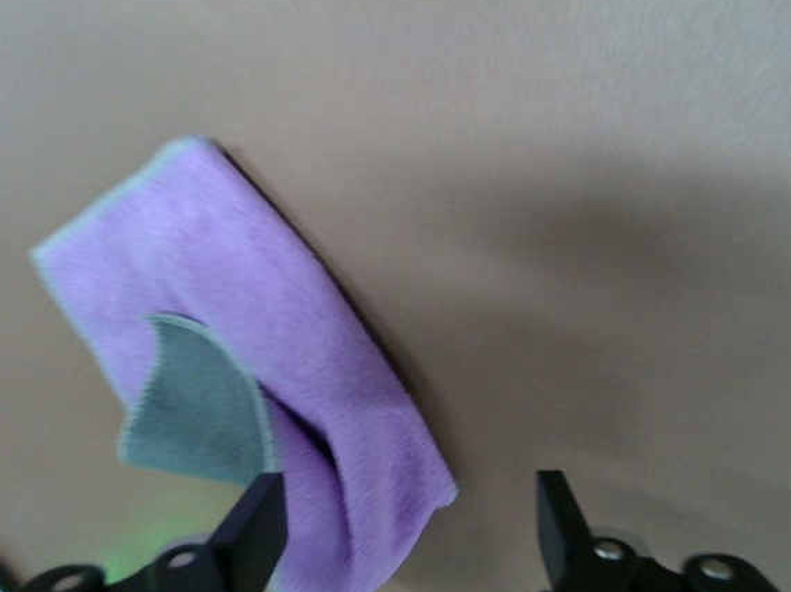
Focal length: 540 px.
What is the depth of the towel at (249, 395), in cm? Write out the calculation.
True span ~ 22.5 cm
Edges: (98, 201), (390, 576)
Apparent span = sqrt((390 - 98)**2 + (576 - 201)**2) = 475 px
Depth = focal length * true span / apparent span = 540 * 22.5 / 475 = 25.6 cm
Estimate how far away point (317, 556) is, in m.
0.229
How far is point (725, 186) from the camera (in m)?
0.160
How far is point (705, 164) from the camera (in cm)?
16.1
